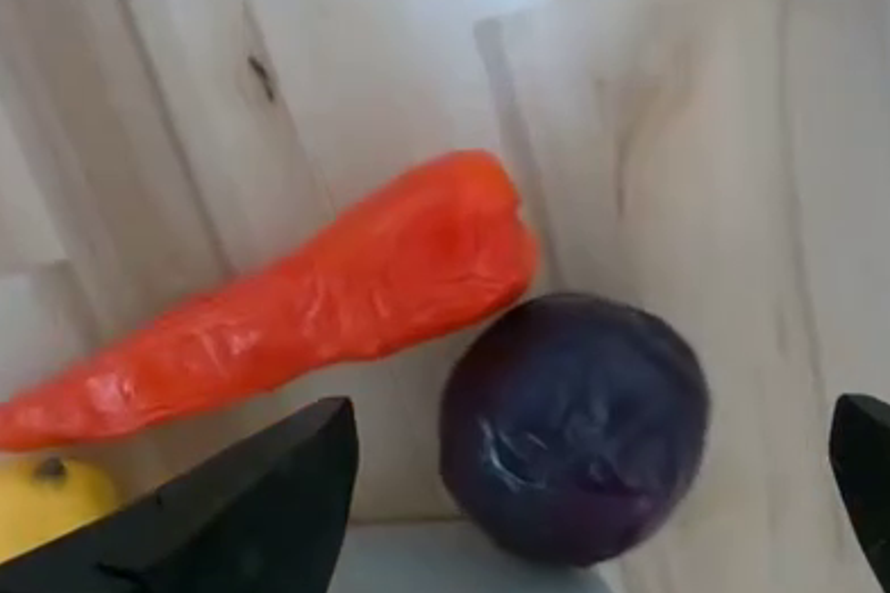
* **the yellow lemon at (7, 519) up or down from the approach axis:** down
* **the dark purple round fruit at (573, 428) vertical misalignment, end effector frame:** down by 0.8 in
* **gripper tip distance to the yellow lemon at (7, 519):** 5.3 in
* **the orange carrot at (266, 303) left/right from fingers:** left by 2.6 in
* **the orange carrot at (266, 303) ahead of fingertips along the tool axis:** 2.1 in
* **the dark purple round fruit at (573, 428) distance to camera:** 5.9 in
